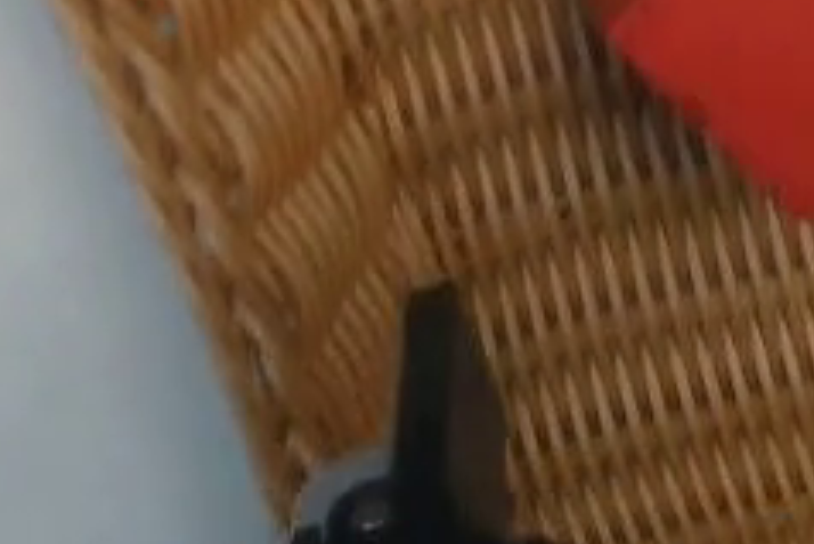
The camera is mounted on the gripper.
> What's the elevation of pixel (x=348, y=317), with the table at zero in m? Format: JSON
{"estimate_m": 0.04}
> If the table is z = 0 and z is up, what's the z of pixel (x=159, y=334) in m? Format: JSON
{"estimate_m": 0.00}
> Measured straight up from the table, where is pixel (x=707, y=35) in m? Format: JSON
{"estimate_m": 0.07}
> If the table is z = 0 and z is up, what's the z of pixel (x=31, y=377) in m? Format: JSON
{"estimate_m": 0.00}
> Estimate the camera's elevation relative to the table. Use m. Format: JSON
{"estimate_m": 0.39}
